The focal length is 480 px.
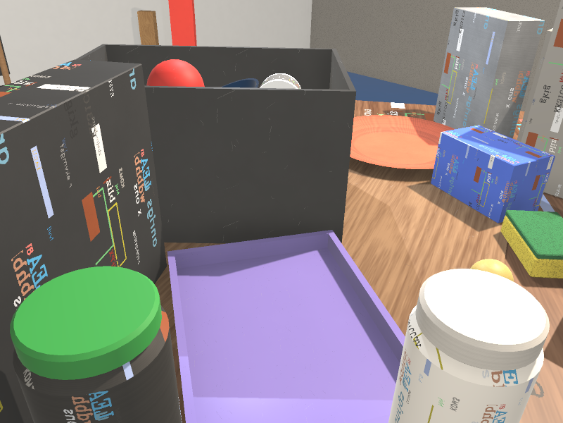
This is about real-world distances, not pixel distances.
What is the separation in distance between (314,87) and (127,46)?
0.247m

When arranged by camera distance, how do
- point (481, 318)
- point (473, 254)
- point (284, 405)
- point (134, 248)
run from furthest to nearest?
point (473, 254) > point (134, 248) > point (284, 405) > point (481, 318)

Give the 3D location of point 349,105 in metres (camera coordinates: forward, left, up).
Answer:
(0.444, -0.063, 0.099)

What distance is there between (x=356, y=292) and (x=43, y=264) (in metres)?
0.269

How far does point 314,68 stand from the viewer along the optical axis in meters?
0.619

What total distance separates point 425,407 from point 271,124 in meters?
0.298

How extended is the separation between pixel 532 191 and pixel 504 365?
1.420ft

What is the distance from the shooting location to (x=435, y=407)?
0.726ft

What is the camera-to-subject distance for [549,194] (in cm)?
63.8

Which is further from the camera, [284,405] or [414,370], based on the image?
[284,405]

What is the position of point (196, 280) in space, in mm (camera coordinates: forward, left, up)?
(459, 82, -66)

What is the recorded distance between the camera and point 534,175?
557 millimetres

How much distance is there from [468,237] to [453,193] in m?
0.099

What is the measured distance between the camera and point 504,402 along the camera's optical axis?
0.209 metres

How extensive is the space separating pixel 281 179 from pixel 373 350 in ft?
0.623

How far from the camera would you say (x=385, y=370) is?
0.366 metres

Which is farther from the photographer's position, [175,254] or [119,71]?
[175,254]

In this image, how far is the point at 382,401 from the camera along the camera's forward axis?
0.342 meters

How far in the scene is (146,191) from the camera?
1.369 ft

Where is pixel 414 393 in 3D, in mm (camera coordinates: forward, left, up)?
(231, -64, -88)

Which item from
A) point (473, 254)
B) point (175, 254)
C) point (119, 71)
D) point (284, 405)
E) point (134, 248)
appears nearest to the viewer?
point (284, 405)

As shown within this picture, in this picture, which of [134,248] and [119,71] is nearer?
[119,71]

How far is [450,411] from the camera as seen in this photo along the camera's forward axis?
0.712 feet
